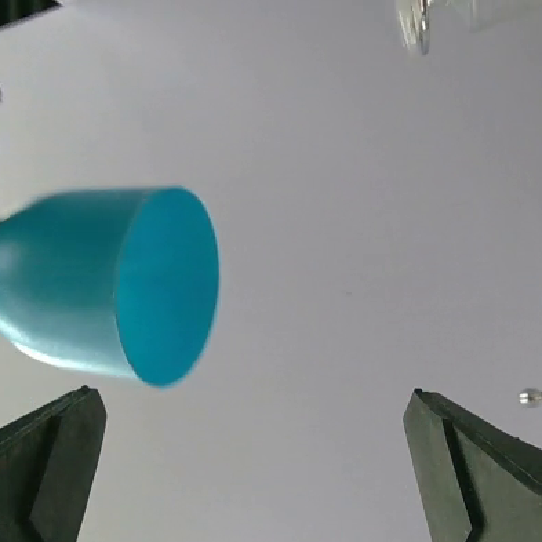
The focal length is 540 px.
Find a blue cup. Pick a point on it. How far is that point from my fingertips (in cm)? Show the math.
Where the fingertips would meet: pixel (254, 406), depth ≈ 14.9 cm
Blue cup: pixel (98, 282), depth ≈ 18.6 cm
Forward = object depth - fingertip depth = 18.6 - 14.9 = 3.7 cm
Right of the fingertips ≈ -5.6 cm
Down from the fingertips ≈ -3.8 cm
Straight-line distance = √(forward² + right² + down²) = √(3.7² + (-5.6)² + (-3.8)²) = 7.7 cm
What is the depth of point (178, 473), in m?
0.838
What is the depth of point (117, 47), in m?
0.942
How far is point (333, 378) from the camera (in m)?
0.768
